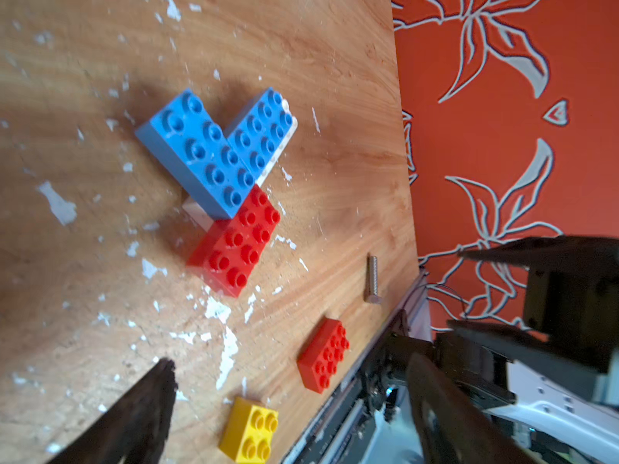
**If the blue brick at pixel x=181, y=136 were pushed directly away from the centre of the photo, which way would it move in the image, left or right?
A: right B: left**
B

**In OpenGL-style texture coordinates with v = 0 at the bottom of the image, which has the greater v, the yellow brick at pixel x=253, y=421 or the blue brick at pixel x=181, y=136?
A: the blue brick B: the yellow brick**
A

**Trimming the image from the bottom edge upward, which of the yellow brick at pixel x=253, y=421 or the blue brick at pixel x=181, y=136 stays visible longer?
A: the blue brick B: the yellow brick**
A

